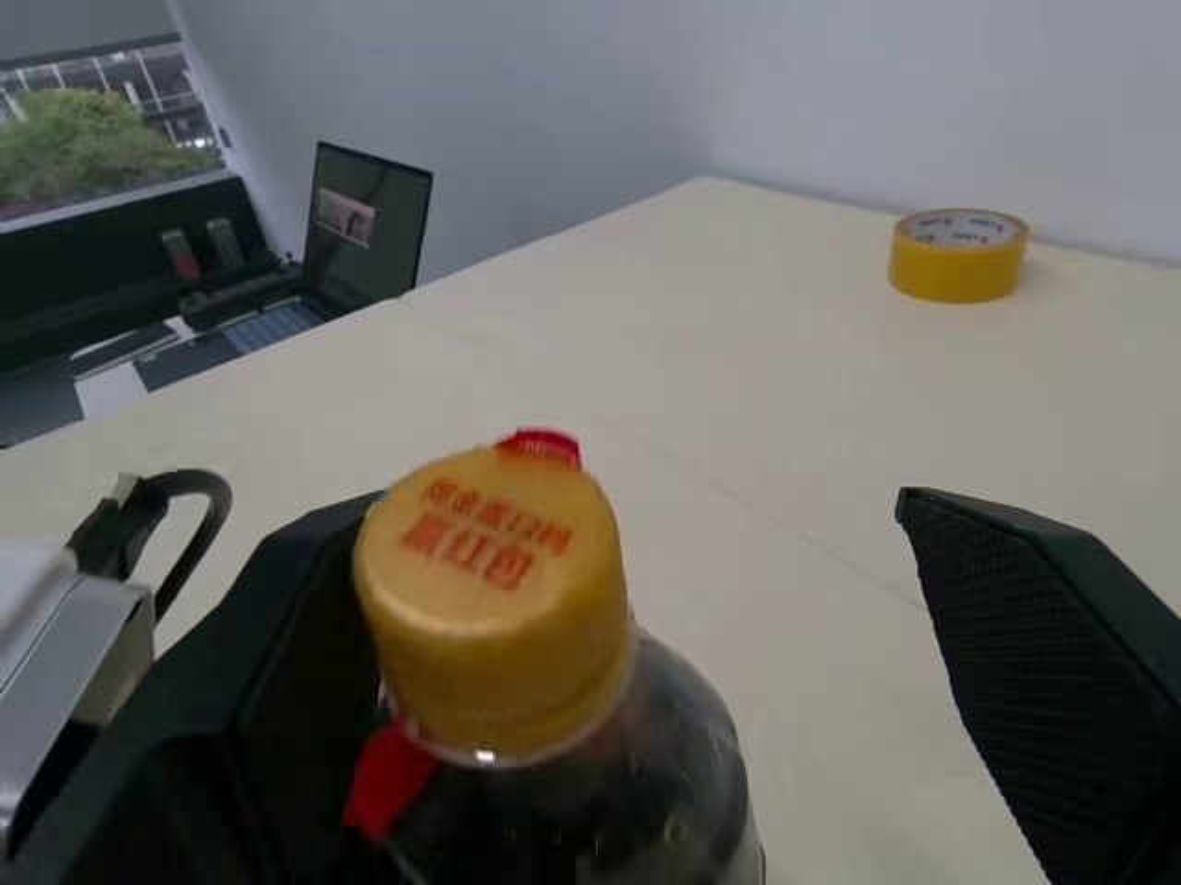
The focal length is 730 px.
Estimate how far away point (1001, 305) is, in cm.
50.2
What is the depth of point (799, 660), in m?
0.286
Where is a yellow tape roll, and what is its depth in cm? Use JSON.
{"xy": [956, 257], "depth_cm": 49.1}
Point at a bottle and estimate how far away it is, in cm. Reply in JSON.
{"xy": [556, 751], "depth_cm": 7.8}
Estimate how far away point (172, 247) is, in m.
1.468
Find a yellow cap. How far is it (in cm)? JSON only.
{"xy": [486, 561], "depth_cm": 7.4}
